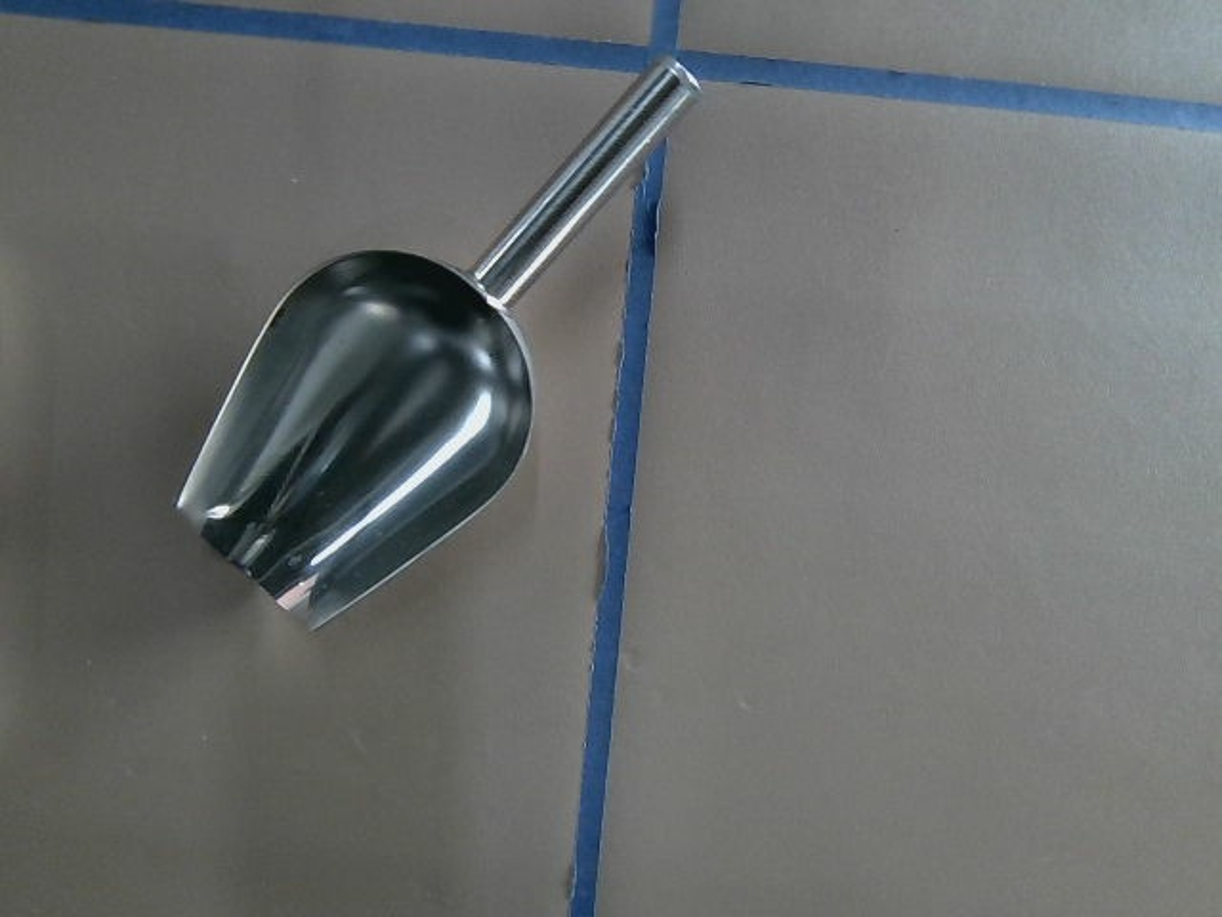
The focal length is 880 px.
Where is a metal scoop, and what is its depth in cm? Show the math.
Pixel: (371, 425)
Edge pixels: (228, 557), (697, 87)
Span in the image = √((697 − 228)² + (557 − 87)²) = 664 px
Physical span ≈ 23.3 cm
Depth = focal length × physical span / span in the image = 880 × 23.3 / 664 = 30.9 cm
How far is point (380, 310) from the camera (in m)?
0.301
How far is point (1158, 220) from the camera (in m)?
0.337
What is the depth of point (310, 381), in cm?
30.6
